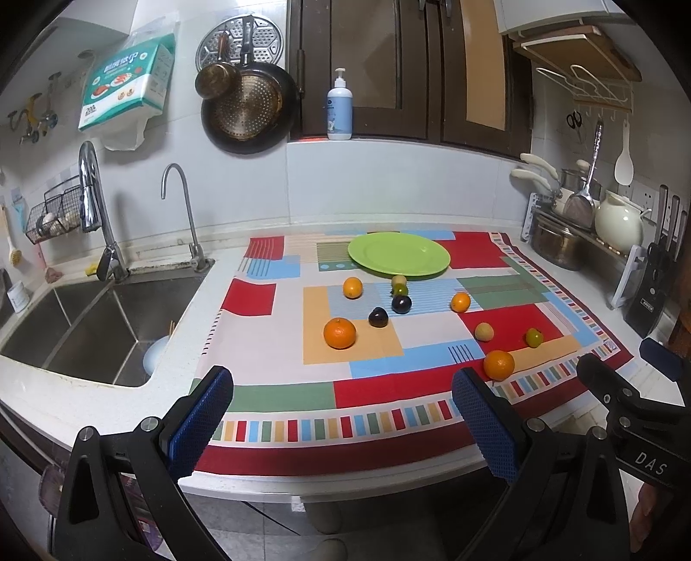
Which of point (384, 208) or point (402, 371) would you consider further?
point (384, 208)

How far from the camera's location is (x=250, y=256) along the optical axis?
558 mm

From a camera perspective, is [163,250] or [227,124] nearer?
[227,124]

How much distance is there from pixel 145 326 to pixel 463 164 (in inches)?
38.54

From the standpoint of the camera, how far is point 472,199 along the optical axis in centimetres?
65.1

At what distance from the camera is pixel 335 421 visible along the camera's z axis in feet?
0.81

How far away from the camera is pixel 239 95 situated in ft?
1.36

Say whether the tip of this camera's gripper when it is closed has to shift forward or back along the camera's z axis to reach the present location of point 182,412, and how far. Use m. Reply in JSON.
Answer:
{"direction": "back", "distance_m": 0.060}

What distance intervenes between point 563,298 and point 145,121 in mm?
1028

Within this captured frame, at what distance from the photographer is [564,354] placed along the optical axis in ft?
0.98

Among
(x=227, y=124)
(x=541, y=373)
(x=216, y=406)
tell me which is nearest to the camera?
(x=216, y=406)

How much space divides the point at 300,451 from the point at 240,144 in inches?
22.91

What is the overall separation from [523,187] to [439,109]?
352 mm

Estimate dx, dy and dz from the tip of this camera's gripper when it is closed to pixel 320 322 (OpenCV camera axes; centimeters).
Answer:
(-3.1, 0.8, 25.2)

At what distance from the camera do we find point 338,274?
0.51 metres

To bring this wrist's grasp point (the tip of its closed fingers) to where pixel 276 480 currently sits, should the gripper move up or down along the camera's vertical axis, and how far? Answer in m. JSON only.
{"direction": "down", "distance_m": 0.132}

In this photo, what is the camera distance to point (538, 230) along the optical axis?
607mm

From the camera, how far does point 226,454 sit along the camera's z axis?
204mm

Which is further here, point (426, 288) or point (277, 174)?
point (277, 174)

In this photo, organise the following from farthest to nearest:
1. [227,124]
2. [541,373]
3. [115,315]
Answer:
[115,315], [227,124], [541,373]

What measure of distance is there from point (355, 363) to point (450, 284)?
0.27m

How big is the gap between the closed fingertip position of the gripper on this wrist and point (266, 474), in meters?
0.16

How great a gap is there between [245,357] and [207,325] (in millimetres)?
105

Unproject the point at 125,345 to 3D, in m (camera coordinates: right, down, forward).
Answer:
(-0.607, 0.149, 0.546)

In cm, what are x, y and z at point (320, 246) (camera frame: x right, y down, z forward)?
(-5.1, -10.9, 61.2)

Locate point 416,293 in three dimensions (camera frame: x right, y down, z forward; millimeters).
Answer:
(130, 2, 448)

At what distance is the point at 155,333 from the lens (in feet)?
1.99
